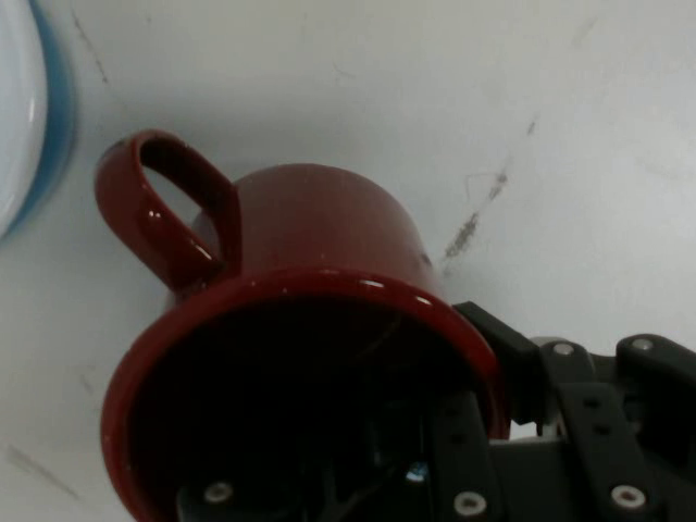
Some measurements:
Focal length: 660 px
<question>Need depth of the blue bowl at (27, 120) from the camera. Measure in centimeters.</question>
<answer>21.5 cm or so.</answer>
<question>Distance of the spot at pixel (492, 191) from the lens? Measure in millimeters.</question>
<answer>Approximately 262 mm.</answer>
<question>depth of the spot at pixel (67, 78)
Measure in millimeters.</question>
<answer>That's 269 mm.</answer>
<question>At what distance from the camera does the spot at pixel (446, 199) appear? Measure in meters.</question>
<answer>0.264 m or so.</answer>
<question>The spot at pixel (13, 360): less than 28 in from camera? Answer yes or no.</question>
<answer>Yes</answer>
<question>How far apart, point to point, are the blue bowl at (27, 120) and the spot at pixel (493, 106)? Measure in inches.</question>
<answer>Approximately 6.6 in.</answer>
